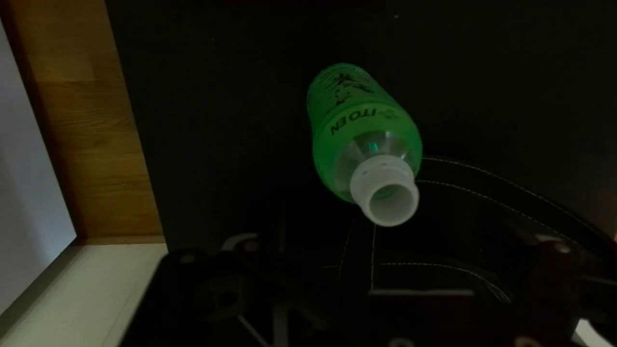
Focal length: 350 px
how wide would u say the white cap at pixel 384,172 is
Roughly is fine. 3 cm.
